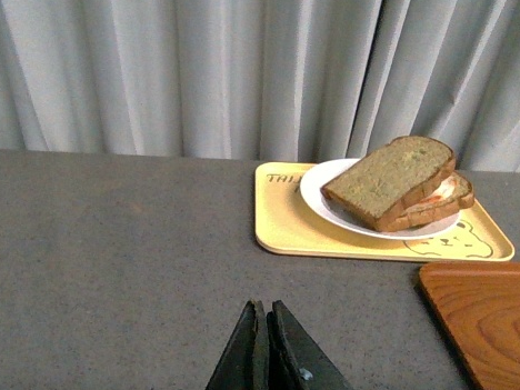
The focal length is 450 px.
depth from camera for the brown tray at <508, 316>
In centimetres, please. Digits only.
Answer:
43.3
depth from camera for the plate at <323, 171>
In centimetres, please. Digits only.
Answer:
64.7
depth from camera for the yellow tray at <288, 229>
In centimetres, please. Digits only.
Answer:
56.3
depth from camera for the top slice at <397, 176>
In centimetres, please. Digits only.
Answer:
54.1
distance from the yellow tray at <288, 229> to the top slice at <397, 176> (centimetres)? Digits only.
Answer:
14.8
